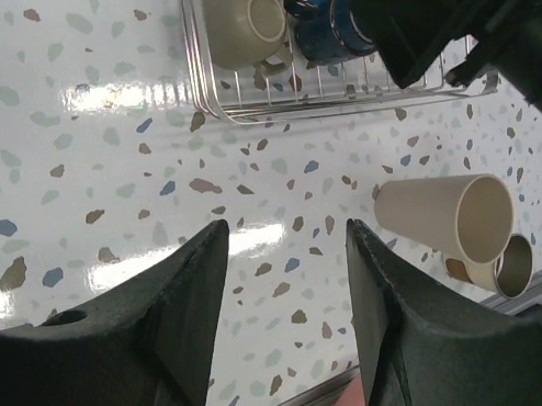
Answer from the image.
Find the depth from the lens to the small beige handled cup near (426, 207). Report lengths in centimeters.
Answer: 41.9 cm
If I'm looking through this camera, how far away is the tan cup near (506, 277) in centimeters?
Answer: 53.6 cm
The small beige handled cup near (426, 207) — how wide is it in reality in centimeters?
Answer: 7.2 cm
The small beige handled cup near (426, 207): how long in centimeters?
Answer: 14.1 cm
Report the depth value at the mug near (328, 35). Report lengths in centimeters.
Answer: 36.7 cm
